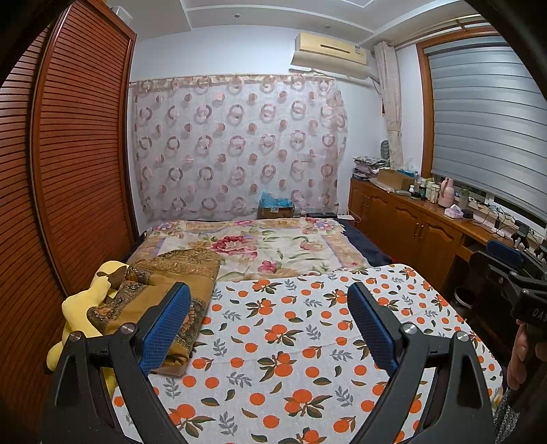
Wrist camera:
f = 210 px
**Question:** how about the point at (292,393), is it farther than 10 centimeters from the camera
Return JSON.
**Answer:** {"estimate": true}

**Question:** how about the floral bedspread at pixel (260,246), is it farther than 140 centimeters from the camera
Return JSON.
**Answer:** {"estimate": false}

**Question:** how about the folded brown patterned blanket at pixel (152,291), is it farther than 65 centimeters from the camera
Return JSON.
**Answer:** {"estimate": false}

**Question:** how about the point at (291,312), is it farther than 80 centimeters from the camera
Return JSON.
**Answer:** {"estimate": false}

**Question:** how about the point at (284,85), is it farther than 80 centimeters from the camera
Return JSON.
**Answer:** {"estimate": true}

